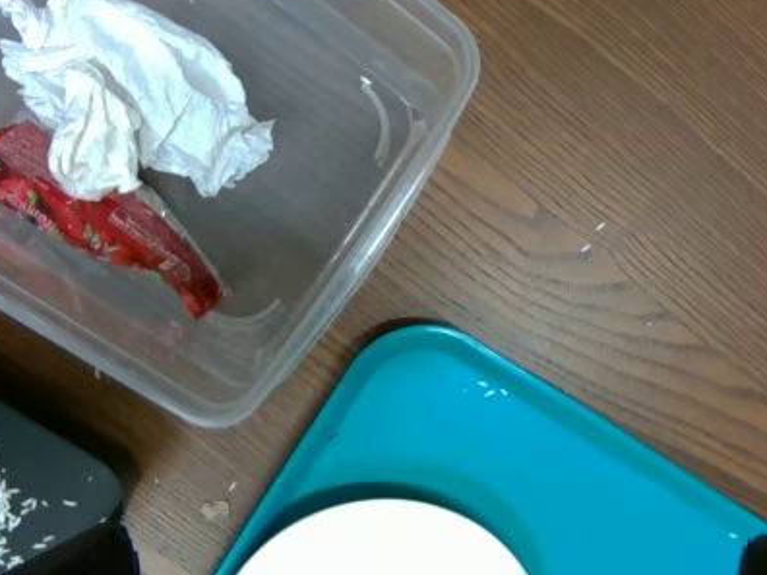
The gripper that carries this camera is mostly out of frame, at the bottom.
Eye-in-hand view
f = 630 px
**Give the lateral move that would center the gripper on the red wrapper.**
Measured left/right from the fingertips, the red wrapper sits 15.0 cm to the left.

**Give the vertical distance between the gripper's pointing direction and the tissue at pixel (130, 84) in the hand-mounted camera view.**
According to the wrist camera, the tissue at pixel (130, 84) sits relative to the claw's center line at 5.1 cm up.

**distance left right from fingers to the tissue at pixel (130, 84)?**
The left-right offset of the tissue at pixel (130, 84) with respect to the end effector is 13.8 cm to the left.

